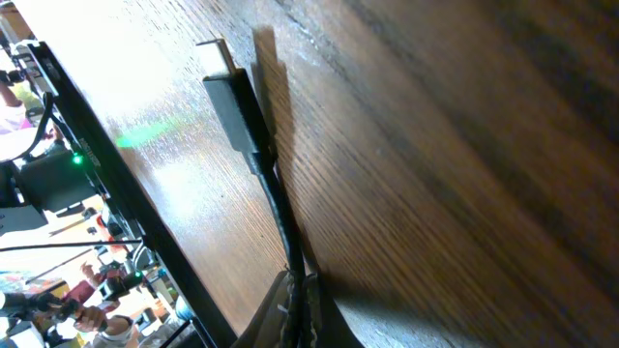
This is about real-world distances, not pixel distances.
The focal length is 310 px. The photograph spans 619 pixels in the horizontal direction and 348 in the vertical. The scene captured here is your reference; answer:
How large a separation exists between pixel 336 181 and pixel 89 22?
0.651 ft

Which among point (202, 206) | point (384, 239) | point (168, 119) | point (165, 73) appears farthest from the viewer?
point (202, 206)

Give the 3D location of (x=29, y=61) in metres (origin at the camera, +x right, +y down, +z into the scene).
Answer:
(-0.379, -0.154, 0.426)

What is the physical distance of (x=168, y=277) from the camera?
1.173 feet

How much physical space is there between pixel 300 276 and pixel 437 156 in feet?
0.197

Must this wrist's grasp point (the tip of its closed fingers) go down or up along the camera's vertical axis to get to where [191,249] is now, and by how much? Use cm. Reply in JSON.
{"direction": "down", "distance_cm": 3.1}

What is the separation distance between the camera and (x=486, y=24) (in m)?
0.032

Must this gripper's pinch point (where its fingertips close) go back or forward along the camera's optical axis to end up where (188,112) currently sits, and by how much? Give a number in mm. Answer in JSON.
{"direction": "forward", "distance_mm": 23}

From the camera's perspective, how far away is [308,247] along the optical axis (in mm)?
90

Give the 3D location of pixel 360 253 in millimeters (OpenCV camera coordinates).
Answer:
(12, 18, 71)

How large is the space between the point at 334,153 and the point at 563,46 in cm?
3.8

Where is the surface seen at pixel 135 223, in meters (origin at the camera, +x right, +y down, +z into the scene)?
(-0.193, 0.057, 0.353)

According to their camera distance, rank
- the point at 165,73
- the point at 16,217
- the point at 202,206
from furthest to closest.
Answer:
the point at 16,217
the point at 202,206
the point at 165,73

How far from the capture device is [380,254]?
65mm

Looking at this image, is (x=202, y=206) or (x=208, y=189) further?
(x=202, y=206)

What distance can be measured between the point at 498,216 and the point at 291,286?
5.4 centimetres

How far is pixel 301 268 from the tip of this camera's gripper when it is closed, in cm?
0.6

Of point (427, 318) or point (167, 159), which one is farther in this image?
point (167, 159)

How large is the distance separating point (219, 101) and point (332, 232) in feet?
0.139

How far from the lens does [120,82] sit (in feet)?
0.623

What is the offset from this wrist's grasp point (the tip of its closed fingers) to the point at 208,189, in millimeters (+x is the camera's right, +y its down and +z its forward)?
(-45, -27, 50)

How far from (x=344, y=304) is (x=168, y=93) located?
0.103 m

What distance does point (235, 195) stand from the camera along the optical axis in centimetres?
12.0

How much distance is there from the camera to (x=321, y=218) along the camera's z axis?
0.251ft

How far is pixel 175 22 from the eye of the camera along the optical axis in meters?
0.090

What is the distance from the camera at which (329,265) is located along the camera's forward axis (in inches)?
3.33

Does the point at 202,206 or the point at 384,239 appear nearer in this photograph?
the point at 384,239
